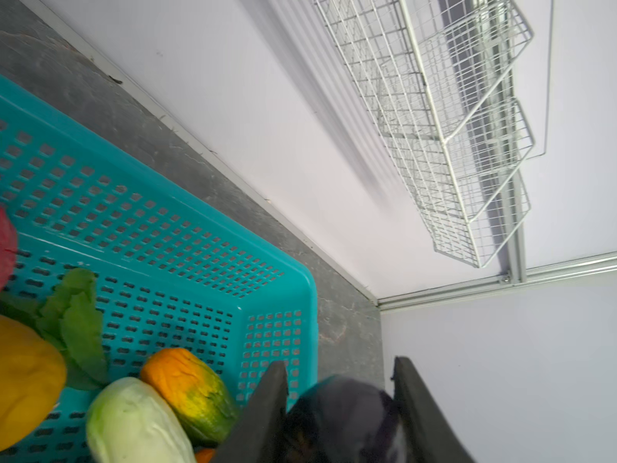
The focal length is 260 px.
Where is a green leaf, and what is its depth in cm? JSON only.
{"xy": [81, 326], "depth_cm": 21.0}
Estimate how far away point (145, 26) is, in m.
0.293
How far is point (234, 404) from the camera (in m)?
0.269
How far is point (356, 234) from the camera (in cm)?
59.6
